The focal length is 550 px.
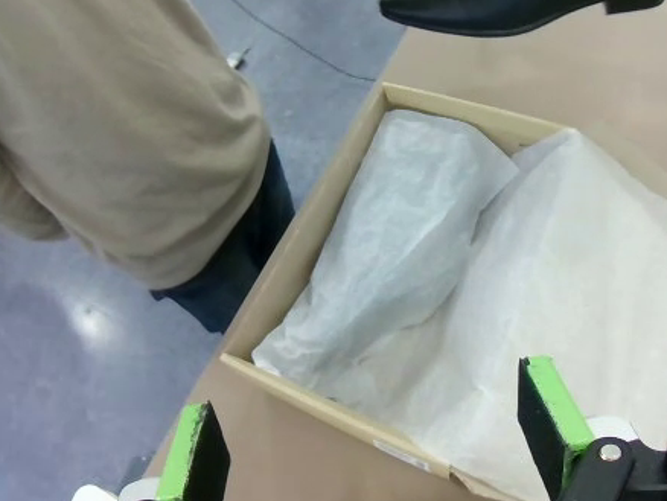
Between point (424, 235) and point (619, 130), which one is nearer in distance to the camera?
point (424, 235)

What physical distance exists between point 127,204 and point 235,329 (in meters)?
0.226

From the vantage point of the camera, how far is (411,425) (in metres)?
0.502

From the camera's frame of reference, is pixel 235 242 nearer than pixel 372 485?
No

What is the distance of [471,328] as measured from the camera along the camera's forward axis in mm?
456

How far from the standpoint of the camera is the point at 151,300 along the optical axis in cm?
180.5

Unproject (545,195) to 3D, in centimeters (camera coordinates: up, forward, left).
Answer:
(4.7, 46.5, -18.8)

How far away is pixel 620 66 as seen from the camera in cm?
65.7

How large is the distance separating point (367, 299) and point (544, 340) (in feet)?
0.502

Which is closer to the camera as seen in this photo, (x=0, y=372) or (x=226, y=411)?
(x=226, y=411)

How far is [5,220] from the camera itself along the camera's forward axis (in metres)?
0.551

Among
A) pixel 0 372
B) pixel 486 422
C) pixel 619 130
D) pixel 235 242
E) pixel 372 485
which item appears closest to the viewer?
pixel 486 422

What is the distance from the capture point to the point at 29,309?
1.917 metres

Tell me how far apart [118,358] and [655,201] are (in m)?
1.673

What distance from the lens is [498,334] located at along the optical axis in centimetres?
41.9

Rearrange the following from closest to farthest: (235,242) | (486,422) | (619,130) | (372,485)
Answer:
(486,422) → (372,485) → (619,130) → (235,242)

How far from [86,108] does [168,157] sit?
125 mm

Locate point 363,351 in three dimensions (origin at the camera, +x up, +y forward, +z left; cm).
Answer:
(-10.2, 55.4, -3.0)

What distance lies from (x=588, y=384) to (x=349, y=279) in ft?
0.743

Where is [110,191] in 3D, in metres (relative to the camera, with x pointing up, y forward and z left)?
(0.064, 0.577, 0.247)

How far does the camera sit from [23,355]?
182.7 cm

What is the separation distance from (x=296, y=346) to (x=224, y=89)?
0.364m

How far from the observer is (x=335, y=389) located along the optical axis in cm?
55.0
